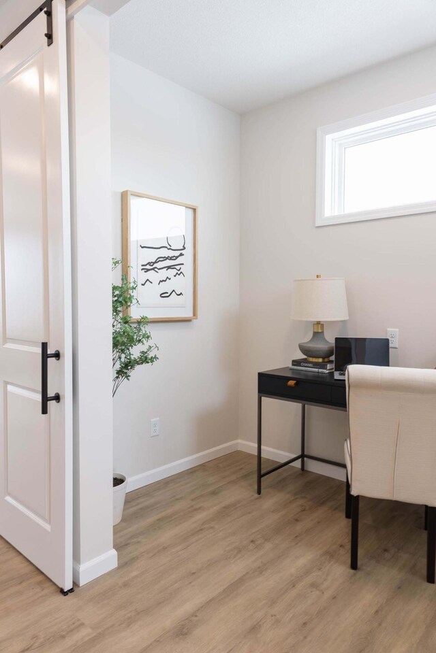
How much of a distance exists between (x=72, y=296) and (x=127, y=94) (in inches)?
62.7

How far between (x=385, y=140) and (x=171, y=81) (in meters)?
1.45

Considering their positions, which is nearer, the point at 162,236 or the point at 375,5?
the point at 375,5

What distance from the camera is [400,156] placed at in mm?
2822

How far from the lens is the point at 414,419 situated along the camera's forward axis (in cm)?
183

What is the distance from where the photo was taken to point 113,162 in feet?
8.80

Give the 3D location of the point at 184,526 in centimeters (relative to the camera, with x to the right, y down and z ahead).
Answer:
(-17, 106, 238)

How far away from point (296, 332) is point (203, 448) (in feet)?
3.60

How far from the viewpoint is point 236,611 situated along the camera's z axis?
173cm

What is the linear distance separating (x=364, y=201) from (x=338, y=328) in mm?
856

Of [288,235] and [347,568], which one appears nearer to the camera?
[347,568]

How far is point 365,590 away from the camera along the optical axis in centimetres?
185

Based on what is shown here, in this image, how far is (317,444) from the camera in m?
3.13

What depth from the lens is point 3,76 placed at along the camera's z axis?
210cm

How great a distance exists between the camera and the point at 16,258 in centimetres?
207

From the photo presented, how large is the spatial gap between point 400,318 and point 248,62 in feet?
5.88

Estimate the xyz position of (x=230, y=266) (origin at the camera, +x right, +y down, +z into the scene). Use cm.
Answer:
(10, -46, 350)

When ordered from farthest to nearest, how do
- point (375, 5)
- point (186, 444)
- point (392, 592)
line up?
point (186, 444) → point (375, 5) → point (392, 592)

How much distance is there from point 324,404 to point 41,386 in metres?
1.46

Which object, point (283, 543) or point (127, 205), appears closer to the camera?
point (283, 543)

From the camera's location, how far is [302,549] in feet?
7.08

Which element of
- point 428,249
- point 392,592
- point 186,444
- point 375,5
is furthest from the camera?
point 186,444

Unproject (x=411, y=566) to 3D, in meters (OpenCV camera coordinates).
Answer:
(0.86, 1.07, 2.01)
